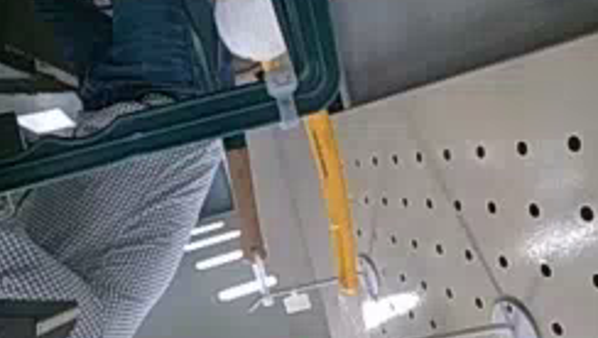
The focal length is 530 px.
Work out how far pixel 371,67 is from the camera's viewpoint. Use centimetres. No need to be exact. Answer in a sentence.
From the lens, pixel 371,67 is about 42 cm away.
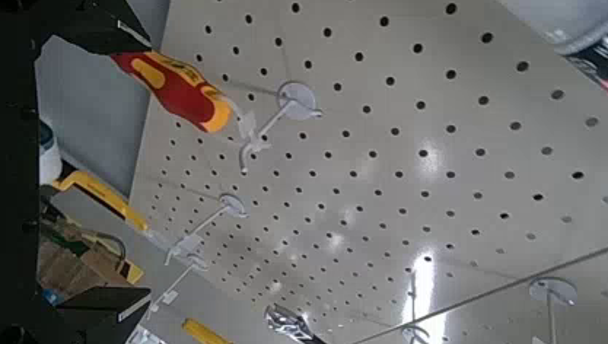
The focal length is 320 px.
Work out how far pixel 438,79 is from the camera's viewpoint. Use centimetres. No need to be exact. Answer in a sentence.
From the lens, pixel 438,79 is about 22 cm away.
